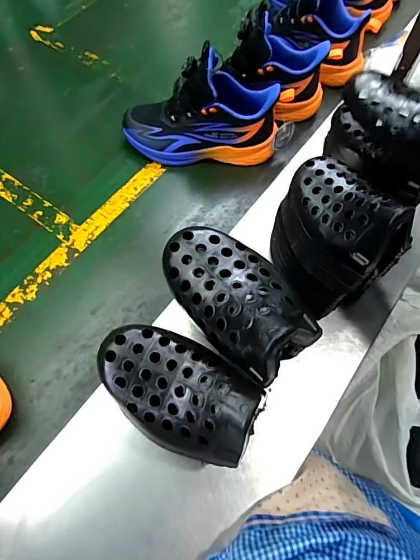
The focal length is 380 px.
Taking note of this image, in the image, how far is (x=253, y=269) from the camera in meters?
0.317

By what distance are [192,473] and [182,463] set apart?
1.5cm

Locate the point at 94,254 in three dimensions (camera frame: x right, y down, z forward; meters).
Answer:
(-0.168, -0.038, 0.552)

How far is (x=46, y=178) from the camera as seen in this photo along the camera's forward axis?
2.030ft

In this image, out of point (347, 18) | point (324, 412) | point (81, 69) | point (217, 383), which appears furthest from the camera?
point (81, 69)

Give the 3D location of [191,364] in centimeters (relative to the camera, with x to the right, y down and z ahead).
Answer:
(-1.5, 6.9, 31.1)

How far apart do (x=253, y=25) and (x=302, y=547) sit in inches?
25.75

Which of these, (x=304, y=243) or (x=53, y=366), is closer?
(x=304, y=243)

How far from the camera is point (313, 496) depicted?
1.345 ft

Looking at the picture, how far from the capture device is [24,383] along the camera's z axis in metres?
0.474

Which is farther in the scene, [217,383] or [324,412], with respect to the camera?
[324,412]

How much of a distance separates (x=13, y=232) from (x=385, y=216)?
0.509 m

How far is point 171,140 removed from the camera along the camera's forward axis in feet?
1.959

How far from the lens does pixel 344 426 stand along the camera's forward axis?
2.471 feet

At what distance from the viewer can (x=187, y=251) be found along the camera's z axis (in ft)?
1.061

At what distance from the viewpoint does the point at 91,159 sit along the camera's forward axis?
2.080ft

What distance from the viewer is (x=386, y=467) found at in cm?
66.8

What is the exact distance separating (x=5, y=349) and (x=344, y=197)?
45.3 cm

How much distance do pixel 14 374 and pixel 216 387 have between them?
0.317 metres

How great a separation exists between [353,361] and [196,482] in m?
0.233

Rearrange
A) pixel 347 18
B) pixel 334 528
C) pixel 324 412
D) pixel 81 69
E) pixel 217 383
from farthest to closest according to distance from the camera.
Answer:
pixel 81 69
pixel 347 18
pixel 324 412
pixel 334 528
pixel 217 383

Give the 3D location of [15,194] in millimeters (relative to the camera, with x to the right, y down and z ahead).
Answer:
(-309, -136, 600)

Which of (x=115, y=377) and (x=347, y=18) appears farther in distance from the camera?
(x=347, y=18)
